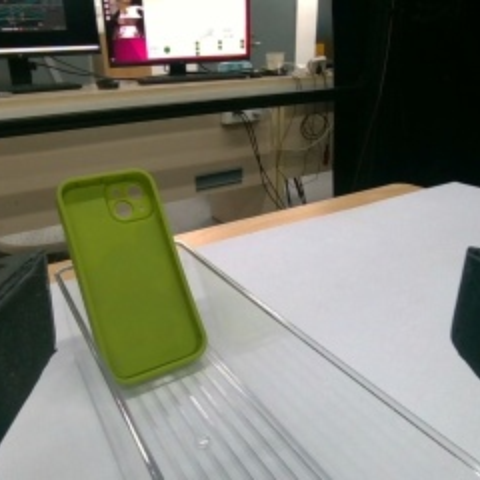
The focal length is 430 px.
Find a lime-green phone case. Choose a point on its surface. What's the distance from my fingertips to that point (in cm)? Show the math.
Where the fingertips would meet: at (245, 264), depth: about 11.2 cm
Lime-green phone case: at (149, 335), depth: about 30.9 cm
Forward = object depth - fingertip depth = 30.9 - 11.2 = 19.7 cm
Right of the fingertips: about -5.0 cm
Down from the fingertips: about 6.2 cm
Distance = sqrt(forward^2 + right^2 + down^2) = sqrt(19.7^2 + (-5.0)^2 + 6.2^2) = 21.2 cm
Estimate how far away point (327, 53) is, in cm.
203.8
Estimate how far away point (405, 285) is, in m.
0.410
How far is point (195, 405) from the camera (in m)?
0.278
